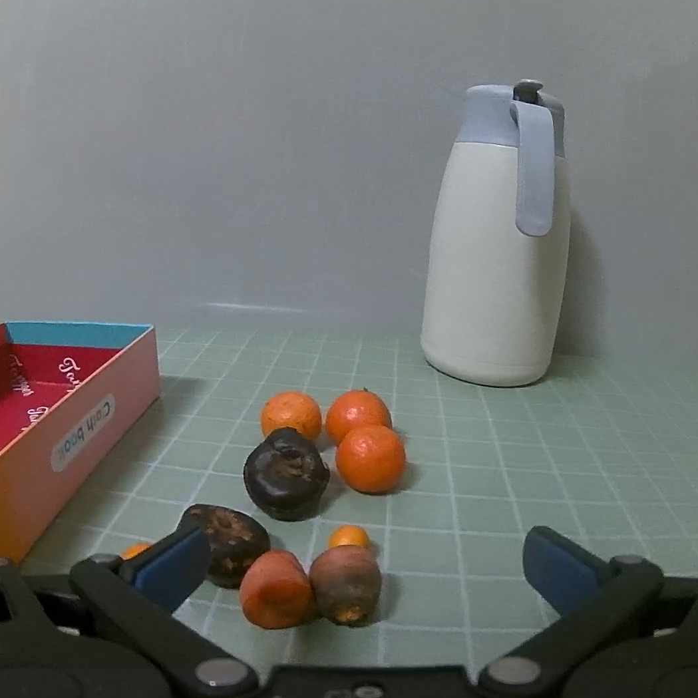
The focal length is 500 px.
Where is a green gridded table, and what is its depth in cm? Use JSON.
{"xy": [614, 440], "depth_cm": 35.6}
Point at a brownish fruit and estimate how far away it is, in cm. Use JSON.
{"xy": [347, 585], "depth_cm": 18.8}
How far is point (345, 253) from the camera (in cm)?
52.4
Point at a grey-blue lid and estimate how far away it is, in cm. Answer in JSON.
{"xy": [488, 116], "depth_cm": 34.4}
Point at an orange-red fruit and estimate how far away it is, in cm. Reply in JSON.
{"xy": [275, 590], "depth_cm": 18.0}
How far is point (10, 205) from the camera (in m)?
0.52
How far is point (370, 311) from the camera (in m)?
0.55
